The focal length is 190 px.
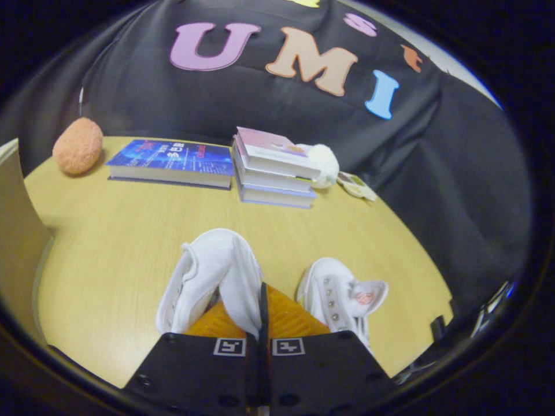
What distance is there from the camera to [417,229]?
0.843 m

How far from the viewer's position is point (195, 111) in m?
0.557

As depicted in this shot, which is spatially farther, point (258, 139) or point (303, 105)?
point (303, 105)

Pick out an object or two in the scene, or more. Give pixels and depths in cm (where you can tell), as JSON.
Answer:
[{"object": "flat book", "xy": [174, 162], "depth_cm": 33.0}, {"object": "pale panel", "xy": [6, 225]}]

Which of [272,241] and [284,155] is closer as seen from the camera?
[272,241]

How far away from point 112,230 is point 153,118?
579 millimetres

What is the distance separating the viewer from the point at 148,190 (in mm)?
290

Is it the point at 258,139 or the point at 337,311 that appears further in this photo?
the point at 258,139

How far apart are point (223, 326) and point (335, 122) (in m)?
0.846

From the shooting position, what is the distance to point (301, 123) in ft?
2.251

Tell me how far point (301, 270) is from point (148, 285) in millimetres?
203

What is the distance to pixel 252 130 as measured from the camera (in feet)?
1.688

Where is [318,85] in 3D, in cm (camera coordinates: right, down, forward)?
(17.6, -55.6, 58.7)

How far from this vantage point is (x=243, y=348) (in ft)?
0.189

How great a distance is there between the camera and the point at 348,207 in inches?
19.73

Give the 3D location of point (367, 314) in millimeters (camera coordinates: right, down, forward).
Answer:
(88, 112, 137)

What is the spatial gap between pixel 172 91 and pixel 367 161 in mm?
929

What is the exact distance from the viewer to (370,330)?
188mm
